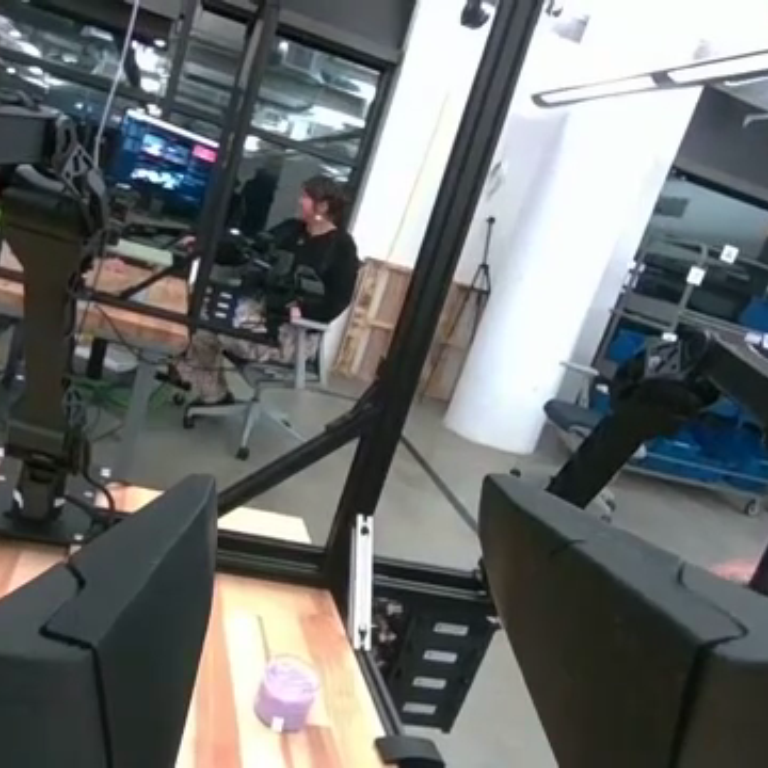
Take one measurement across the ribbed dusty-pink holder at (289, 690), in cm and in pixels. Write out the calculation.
Actual span: about 5.1 cm
Edges: (260, 686), (313, 703)
Span in the image = sqrt((313 - 260)^2 + (703 - 686)^2) = 56 px
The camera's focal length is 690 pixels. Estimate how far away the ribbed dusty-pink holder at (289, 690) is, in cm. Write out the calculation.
Depth = focal length * actual span / span in the image = 690 * 5.1 / 56 = 62.8 cm
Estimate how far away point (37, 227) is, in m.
0.56
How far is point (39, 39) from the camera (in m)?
3.49
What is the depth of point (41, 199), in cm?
54.5
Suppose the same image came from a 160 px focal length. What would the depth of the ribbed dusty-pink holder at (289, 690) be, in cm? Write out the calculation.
Depth = focal length * actual span / span in the image = 160 * 5.1 / 56 = 14.6 cm
